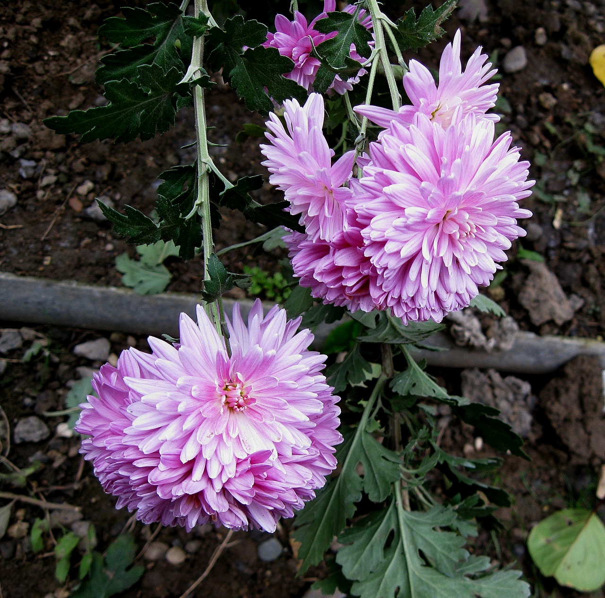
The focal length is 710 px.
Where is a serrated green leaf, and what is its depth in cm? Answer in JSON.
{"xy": [345, 492], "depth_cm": 26.5}
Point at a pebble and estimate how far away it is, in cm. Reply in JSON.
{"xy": [30, 430], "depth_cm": 35.1}
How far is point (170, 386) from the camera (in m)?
0.199
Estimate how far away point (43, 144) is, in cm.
36.4
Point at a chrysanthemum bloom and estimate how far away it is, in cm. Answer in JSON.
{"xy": [214, 424], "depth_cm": 20.2}
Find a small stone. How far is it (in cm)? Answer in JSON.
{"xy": [94, 350], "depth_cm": 36.2}
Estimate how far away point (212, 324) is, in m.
0.205
